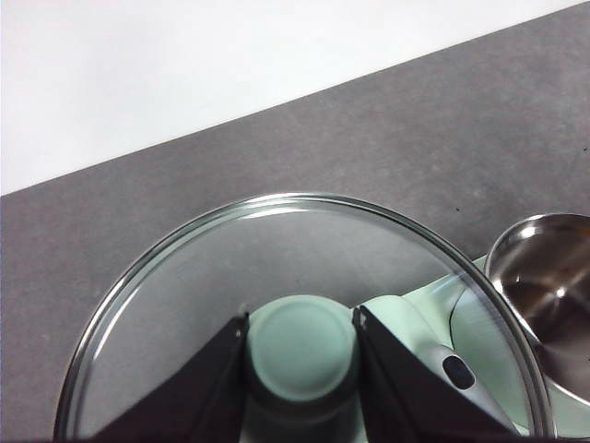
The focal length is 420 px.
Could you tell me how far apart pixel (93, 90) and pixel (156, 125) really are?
~9.5 cm

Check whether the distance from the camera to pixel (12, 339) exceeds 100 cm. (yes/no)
No

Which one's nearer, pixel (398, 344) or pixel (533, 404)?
Pixel (398, 344)

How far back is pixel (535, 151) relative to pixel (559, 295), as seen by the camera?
~19.8 cm

